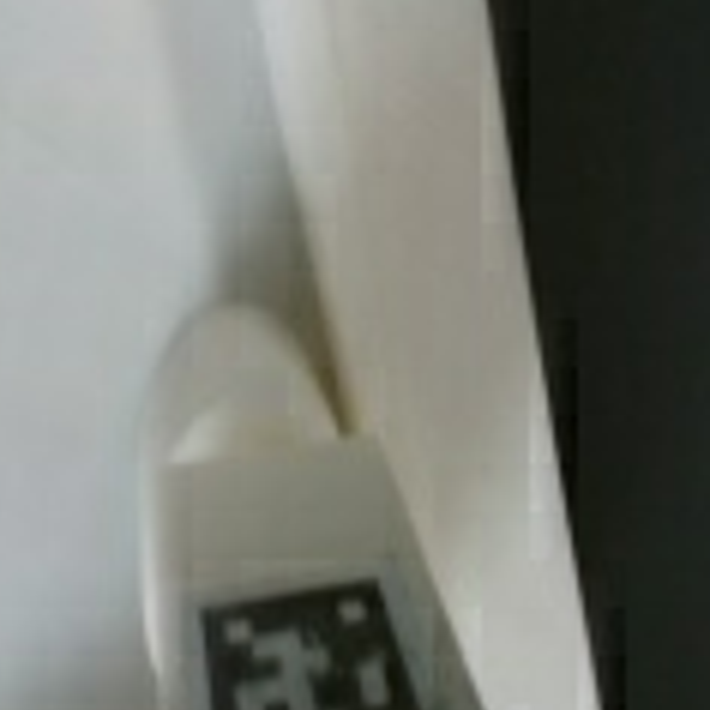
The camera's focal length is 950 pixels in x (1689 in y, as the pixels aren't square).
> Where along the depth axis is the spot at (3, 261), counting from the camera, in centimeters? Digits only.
14.5
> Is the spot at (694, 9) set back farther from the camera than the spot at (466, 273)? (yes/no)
Yes.
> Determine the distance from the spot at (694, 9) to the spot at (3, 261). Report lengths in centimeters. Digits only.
11.7
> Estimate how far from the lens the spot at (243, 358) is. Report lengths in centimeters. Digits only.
14.4
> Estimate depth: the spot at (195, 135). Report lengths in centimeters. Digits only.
14.9
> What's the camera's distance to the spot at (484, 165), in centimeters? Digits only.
13.4
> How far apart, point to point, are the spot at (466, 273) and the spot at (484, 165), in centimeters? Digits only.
0.9
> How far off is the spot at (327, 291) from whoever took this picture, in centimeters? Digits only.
14.4
